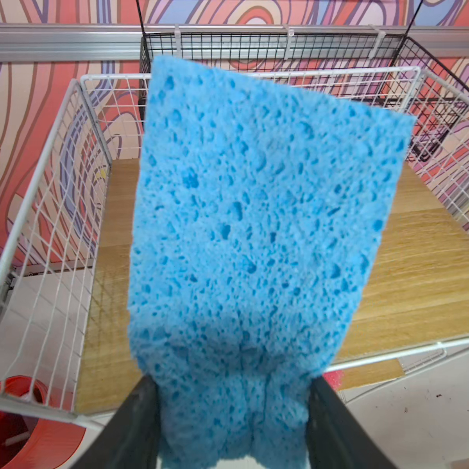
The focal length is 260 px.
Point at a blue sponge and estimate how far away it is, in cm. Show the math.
Location: (272, 165)
Edge pixels: (131, 253), (356, 307)
Size in pixels = √((356 - 131)² + (307 - 253)²) = 231 px
Real size ≈ 6.5 cm
Distance from the camera = focal length × real size / size in pixels = 260 × 6.5 / 231 = 7.3 cm
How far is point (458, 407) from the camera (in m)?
0.504
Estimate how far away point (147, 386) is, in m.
0.080
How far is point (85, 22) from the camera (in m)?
0.341
